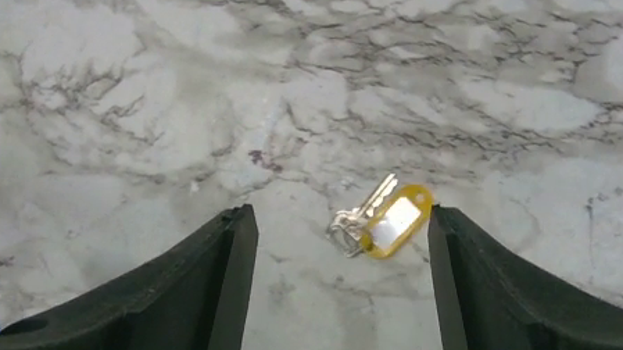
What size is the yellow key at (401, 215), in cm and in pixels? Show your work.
Real size ≈ 4.8 cm
Edge pixels: (365, 252), (426, 191)
Size in the image = √((426 - 365)² + (252 - 191)²) = 86 px
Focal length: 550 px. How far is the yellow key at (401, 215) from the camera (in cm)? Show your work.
Distance = focal length × real size / size in the image = 550 × 4.8 / 86 = 30.7 cm
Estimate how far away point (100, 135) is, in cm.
37.3
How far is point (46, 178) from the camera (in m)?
0.379
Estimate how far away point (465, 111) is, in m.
0.307
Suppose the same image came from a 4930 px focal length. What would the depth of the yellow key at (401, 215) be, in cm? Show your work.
Distance = focal length × real size / size in the image = 4930 × 4.8 / 86 = 275.2 cm
